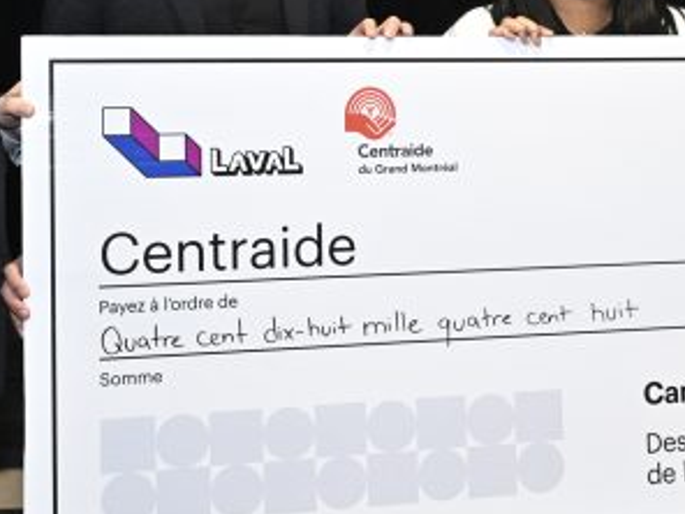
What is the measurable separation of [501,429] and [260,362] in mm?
372

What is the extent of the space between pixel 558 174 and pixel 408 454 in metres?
0.47

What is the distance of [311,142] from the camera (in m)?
1.94

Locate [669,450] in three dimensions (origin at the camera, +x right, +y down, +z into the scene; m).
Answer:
(0.50, 0.30, 2.03)

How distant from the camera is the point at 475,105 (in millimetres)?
1982

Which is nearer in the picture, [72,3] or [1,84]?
[72,3]

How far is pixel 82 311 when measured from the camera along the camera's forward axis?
1.89m

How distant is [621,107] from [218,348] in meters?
0.71

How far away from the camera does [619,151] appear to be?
201cm

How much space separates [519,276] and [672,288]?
0.80ft

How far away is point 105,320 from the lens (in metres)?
1.90

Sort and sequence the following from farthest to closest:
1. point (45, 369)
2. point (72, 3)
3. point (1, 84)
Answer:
point (1, 84), point (72, 3), point (45, 369)

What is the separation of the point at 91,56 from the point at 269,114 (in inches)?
10.3

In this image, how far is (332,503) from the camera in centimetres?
197

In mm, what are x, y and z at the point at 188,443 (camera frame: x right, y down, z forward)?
(-215, 261, 1934)

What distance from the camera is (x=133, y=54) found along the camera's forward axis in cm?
188

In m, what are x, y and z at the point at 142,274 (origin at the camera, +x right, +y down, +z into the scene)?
(-0.28, 0.02, 1.91)

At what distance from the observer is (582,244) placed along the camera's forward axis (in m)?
2.00

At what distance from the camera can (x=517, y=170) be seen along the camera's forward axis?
1.99 meters

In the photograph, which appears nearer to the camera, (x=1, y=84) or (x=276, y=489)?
(x=276, y=489)

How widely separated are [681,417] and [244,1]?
1.01 m

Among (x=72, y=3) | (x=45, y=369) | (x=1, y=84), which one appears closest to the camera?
(x=45, y=369)
